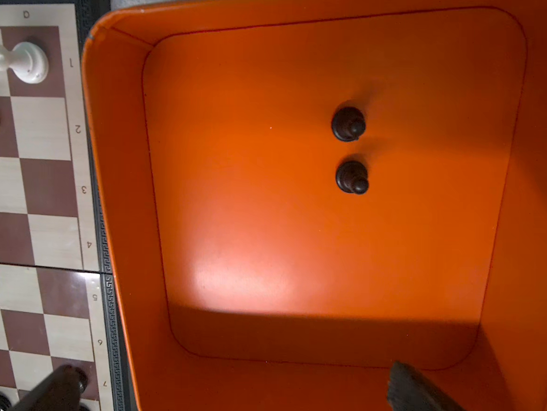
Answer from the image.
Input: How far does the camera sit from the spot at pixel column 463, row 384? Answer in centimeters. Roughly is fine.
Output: 19
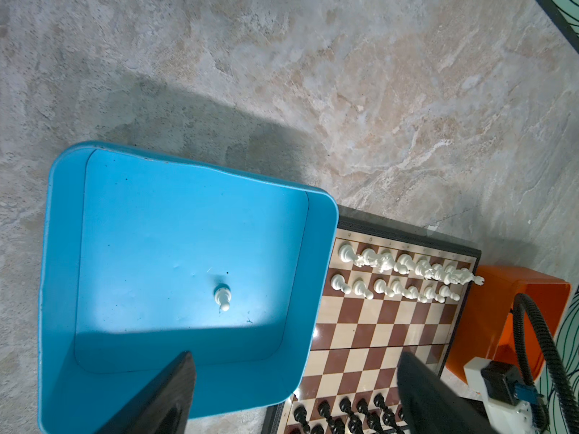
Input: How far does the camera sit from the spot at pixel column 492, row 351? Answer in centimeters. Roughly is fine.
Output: 35
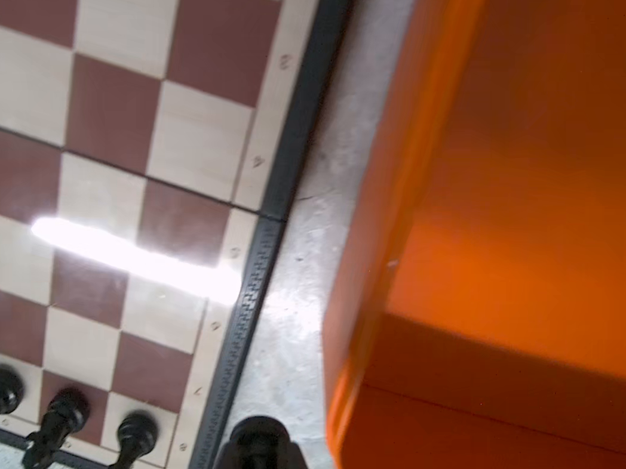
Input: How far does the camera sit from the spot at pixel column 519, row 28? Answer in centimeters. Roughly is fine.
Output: 14
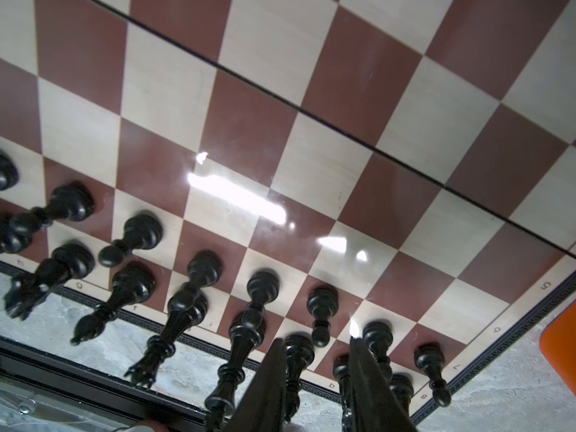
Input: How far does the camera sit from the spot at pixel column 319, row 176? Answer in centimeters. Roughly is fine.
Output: 10
